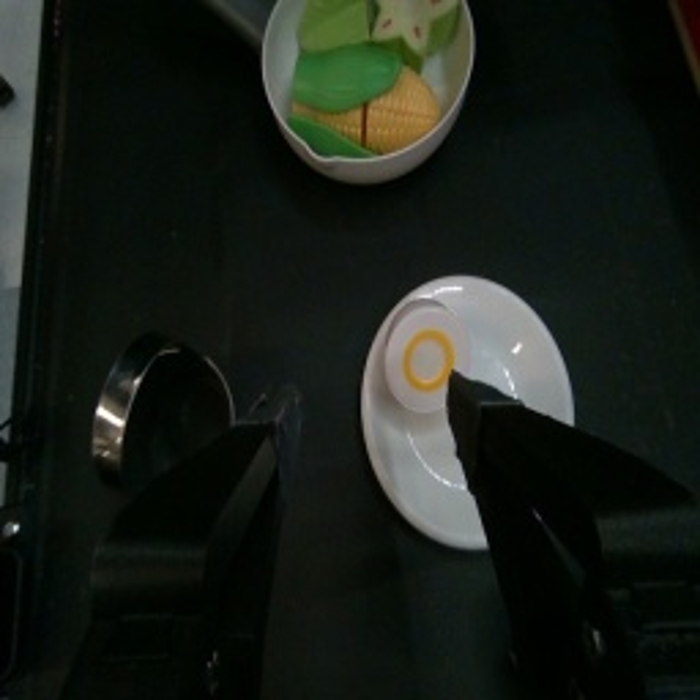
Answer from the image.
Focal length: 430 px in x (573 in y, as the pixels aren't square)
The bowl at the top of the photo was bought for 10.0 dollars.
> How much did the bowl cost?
The bowl cost 10.0 dollars.
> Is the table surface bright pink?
No, it's dark.
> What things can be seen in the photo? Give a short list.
Bowl of toy food, white plate, round white item with a yellow ring, shiny metal object, gripper
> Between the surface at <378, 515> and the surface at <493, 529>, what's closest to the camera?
The surface at <493, 529> is in front.
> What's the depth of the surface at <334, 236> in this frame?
The surface at <334, 236> sits about 0.248 m away.
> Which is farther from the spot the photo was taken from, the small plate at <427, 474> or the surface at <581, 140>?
The surface at <581, 140> sits farther back.
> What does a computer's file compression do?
It makes files take up less storage space by encoding their data more efficiently.
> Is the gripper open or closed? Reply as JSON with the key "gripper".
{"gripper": "open"}
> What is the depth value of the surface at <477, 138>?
It's 0.264 m away.
